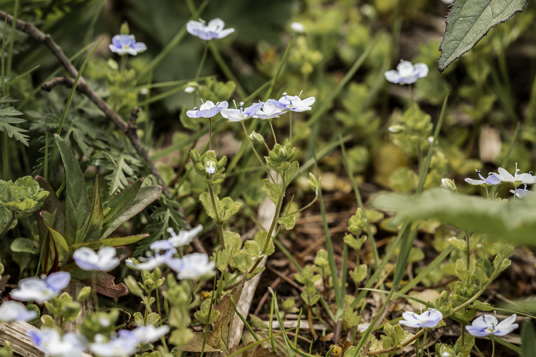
distance from camera to the surface at (8, 188)?
A. 19.8 centimetres B. 13.9 centimetres C. 28.4 centimetres

B

Compute the depth of the plant stem seen at (217, 218) in camera coordinates.
A. 14.1 centimetres B. 7.3 centimetres

A

Straight-line distance, the plant stem seen at (217, 218) to the green leaf seen at (73, 194)?
A. 2.5 centimetres B. 3.6 centimetres

B

I want the one farther from the camera, the hairy flower stem seen at (269, 232) or the flower cluster seen at (177, 264).
A. the hairy flower stem B. the flower cluster

A

Could you estimate how far the green leaf seen at (73, 194) is from the camera?
A. 14.3 centimetres B. 20.6 centimetres

A

The surface at (69, 215) vs the surface at (416, 70), which is nearer the lens?
A. the surface at (69, 215) B. the surface at (416, 70)

A

Quick one: depth of the surface at (511, 6)?
A. 21.6 centimetres B. 15.2 centimetres C. 7.5 centimetres D. 10.7 centimetres

B

Distance between the flower cluster seen at (177, 264) and the hairy flower stem seen at (269, 232) please
A. 1.9 centimetres B. 3.2 centimetres

B

